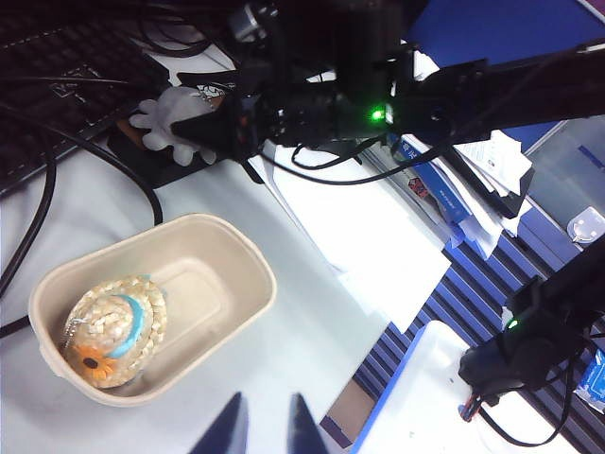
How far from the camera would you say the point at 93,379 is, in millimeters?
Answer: 271 millimeters
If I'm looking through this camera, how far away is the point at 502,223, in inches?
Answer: 27.4 inches
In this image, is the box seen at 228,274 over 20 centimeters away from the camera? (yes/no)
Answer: Yes
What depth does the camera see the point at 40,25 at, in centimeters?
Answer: 42.6 centimeters
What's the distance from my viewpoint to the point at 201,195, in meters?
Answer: 0.477 meters
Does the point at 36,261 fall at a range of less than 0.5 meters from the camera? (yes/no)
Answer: Yes
